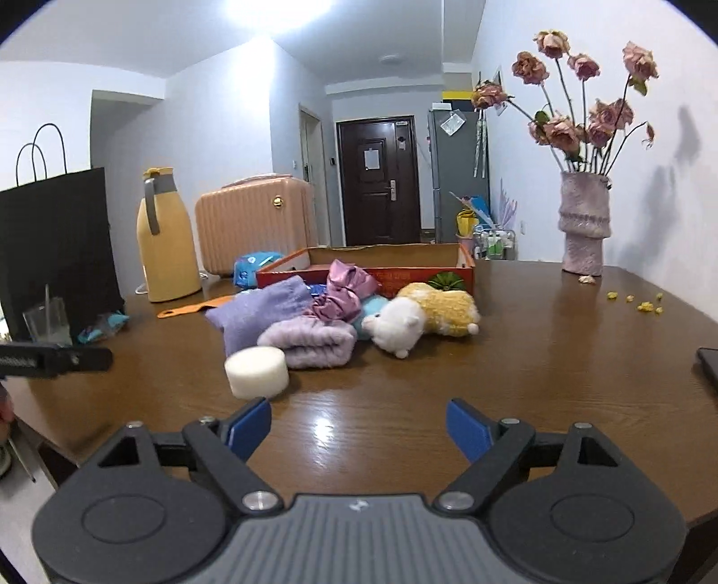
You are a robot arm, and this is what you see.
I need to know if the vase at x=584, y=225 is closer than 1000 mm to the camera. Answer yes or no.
Yes.
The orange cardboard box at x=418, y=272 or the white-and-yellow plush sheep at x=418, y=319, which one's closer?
white-and-yellow plush sheep
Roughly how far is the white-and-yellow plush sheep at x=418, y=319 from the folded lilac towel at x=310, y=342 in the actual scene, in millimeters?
116
